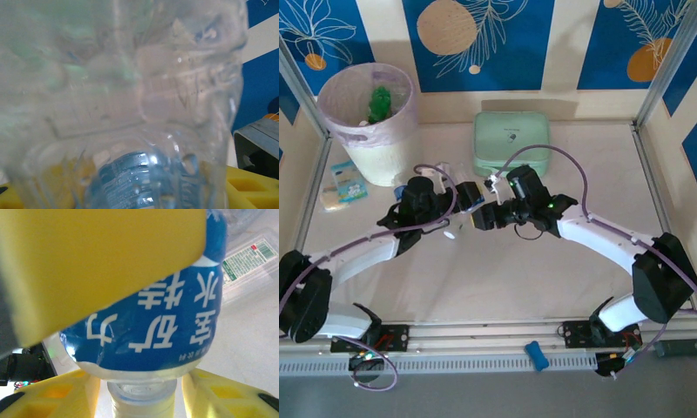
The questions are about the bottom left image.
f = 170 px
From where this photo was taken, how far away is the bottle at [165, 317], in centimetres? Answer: 5.9
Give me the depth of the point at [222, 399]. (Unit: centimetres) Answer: 6.0
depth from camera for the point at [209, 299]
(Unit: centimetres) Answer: 6.3
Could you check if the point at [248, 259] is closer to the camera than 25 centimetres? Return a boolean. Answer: true
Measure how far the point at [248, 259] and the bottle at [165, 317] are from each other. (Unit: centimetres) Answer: 16.1
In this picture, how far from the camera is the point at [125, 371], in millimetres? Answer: 65
